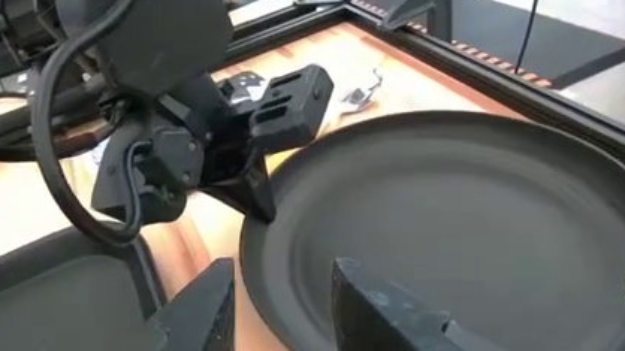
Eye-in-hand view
distance camera the point at (48, 339)
Report lengths in millimetres.
312 millimetres
Tell me how far into the scene the point at (114, 64) sits, measured from the camera. Report lengths in millimetres.
202 millimetres
What's the 3D distance the point at (196, 233) to the point at (114, 64) (millimetres)?
203 millimetres
From this vantage point, how far off is the point at (196, 233) (millimetres)?
381 millimetres
From where this photo was taken, how far away is the point at (307, 117) (millimetres)?
261 millimetres
Is the point at (130, 129) more in the foreground than the point at (456, 30)? Return a boolean.
True
